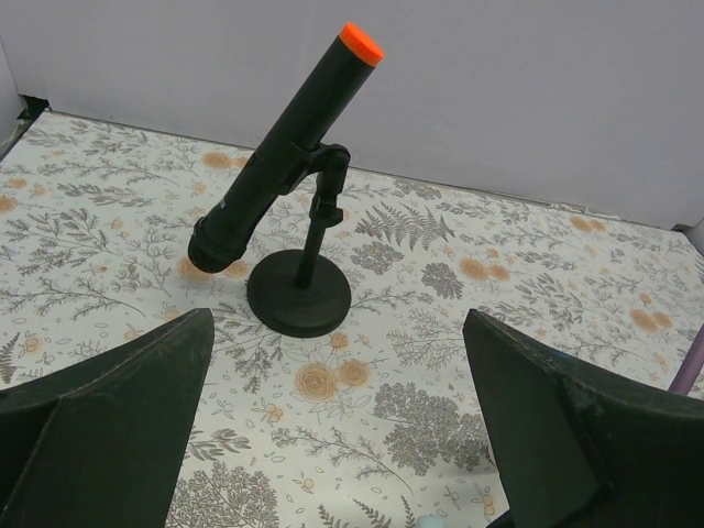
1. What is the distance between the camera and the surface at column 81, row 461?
That's 7.5 cm.
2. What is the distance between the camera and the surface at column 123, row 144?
That's 57.8 cm.
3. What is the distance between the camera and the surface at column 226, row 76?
That's 59.0 cm.
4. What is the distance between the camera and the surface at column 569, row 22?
That's 56.2 cm.
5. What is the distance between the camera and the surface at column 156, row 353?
That's 10.5 cm.
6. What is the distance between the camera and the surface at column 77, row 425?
That's 7.4 cm.
